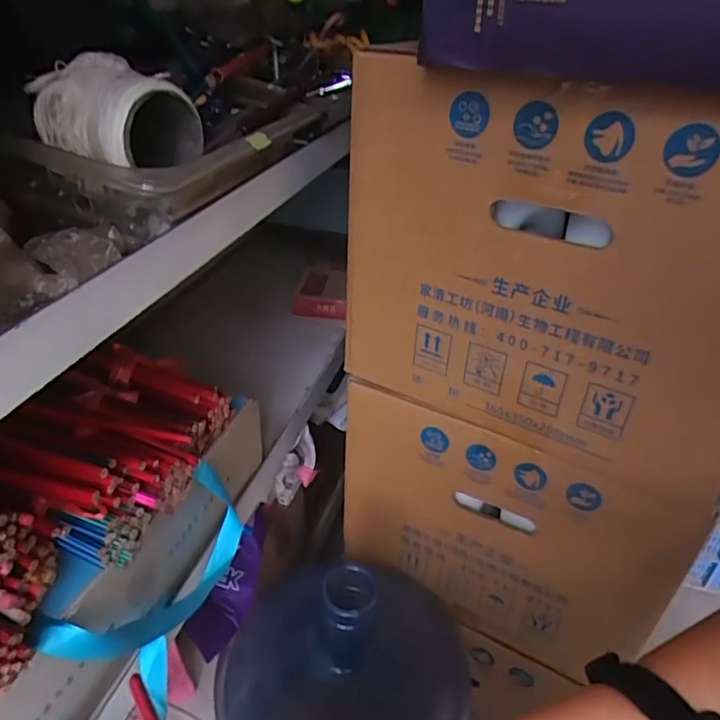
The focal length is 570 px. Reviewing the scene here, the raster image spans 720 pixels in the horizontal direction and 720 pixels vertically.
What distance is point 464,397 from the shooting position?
52.9cm

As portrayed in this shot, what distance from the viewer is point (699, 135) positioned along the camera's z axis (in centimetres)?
34.3

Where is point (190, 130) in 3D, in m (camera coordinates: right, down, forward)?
(-0.109, -0.148, 0.364)

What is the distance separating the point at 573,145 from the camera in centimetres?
38.7

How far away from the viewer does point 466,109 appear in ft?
1.352

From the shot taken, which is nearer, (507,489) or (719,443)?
(719,443)

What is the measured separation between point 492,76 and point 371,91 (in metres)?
0.109

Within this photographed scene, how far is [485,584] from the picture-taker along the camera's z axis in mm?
639

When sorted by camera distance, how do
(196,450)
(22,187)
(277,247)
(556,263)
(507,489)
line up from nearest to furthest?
1. (22,187)
2. (556,263)
3. (196,450)
4. (507,489)
5. (277,247)

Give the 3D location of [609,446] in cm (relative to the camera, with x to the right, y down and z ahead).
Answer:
(20.7, 7.2, 47.2)

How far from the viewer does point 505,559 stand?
606 mm

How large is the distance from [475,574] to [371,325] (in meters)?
0.313

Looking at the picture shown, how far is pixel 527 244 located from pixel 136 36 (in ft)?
1.187

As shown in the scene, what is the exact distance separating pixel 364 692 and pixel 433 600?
0.500ft

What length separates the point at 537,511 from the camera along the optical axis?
554 millimetres

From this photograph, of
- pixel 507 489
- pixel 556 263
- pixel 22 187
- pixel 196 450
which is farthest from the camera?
pixel 507 489

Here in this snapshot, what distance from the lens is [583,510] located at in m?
0.524

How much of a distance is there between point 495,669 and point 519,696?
42mm

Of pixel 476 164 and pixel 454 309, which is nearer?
pixel 476 164

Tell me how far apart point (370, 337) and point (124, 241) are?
0.852 ft

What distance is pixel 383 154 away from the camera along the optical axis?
461 millimetres

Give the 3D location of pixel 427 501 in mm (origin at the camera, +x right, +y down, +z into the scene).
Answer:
(74, 154, 620)

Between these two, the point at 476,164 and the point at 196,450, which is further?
the point at 196,450
